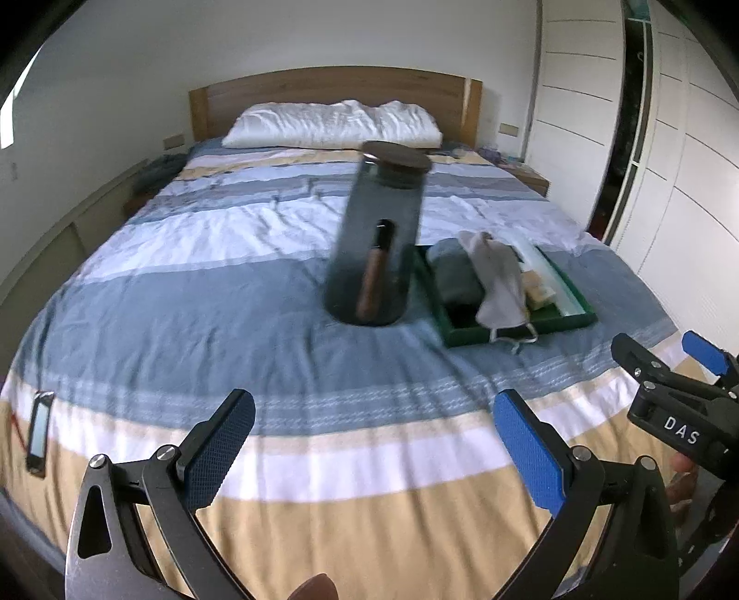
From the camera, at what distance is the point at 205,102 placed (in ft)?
3.445

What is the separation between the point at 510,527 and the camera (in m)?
0.177

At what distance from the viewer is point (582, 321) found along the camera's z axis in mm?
342

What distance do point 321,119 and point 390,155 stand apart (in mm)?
1027

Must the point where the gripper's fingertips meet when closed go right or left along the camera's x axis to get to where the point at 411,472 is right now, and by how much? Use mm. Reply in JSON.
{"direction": "right", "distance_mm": 36}

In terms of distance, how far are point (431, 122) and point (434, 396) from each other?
1191 millimetres

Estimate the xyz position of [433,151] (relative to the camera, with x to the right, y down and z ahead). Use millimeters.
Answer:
(276, -705, 1105)

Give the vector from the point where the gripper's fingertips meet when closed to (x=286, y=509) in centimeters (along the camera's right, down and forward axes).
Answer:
(-7.1, 13.1, 6.1)

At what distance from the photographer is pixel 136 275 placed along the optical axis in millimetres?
413

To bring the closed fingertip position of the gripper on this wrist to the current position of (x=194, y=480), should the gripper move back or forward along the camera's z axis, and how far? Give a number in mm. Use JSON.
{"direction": "back", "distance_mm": 73}

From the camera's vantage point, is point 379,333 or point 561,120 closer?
point 379,333

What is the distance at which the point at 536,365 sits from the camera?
0.297 m

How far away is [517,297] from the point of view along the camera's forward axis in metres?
0.338

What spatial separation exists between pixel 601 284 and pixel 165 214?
3.569 ft

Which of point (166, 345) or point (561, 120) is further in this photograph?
point (561, 120)

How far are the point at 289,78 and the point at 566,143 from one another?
1.552m

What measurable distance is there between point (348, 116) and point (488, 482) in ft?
4.236

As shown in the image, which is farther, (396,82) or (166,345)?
(396,82)

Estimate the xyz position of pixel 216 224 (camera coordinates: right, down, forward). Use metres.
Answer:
(-0.348, -0.196, 0.561)

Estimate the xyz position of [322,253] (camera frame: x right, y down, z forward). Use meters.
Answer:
(-0.082, -0.097, 0.471)

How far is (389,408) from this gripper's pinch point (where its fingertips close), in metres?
0.155

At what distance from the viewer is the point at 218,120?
3.759ft

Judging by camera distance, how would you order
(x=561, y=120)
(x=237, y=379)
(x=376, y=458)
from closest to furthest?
(x=376, y=458)
(x=237, y=379)
(x=561, y=120)

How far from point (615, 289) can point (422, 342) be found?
0.444 metres

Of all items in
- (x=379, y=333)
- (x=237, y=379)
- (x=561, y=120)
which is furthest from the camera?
(x=561, y=120)

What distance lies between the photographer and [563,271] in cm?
46.1

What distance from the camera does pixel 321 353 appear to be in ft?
1.047
